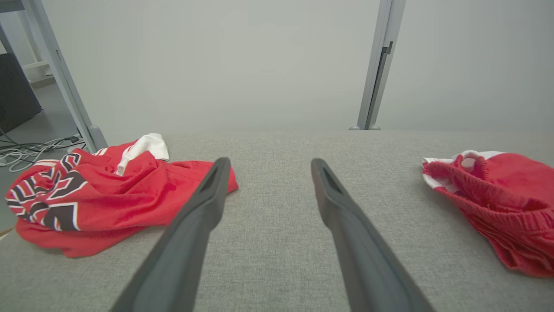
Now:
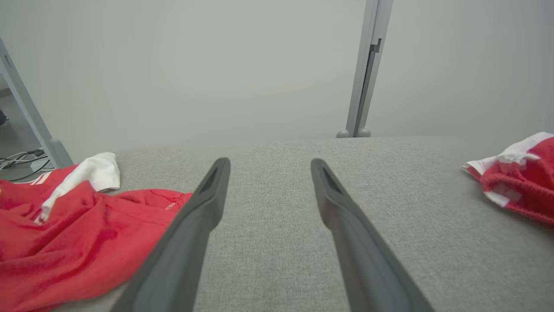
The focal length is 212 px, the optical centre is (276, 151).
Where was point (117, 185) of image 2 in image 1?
[167, 157]
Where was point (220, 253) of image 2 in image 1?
[253, 203]
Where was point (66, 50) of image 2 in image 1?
[110, 47]
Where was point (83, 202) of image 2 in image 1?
[150, 163]
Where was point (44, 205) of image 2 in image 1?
[119, 166]
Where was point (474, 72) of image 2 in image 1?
[482, 74]
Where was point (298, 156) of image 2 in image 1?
[312, 141]
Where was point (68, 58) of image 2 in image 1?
[111, 54]
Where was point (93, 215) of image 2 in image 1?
[158, 173]
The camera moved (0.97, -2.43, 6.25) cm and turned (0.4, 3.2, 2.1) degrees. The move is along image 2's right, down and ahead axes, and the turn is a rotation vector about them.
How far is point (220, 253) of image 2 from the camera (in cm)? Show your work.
Same point in image 1: (253, 203)
Lens distortion: small
Without the rotation = (253, 203) rotated by (-0.4, -3.2, -2.1) degrees = (243, 206)
Disparity in y = 206 − 253 = -47 px
Pixels from centre = 206 − 151 = 55 px
Depth = (focal length × move down − pixels from centre × move ahead) / disparity = (212 × (-2.43) − 55 × 6.25) / (-47) = (-515.16 − 343.75) / (-47) = -858.91 / (-47) = 18.3 cm
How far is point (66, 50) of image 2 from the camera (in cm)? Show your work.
Same point in image 1: (110, 47)
Lens distortion: too large to triangulate
Depth ≈ 53.0 cm
